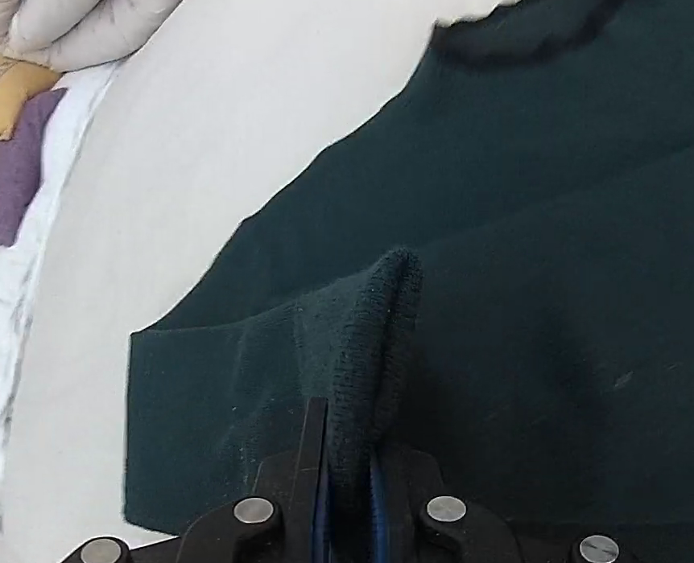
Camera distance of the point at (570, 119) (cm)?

22.7

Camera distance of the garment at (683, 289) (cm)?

15.9

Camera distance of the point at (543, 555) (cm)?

7.2

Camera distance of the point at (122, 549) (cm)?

6.9

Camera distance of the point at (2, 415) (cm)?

89.0

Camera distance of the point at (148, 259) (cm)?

64.1

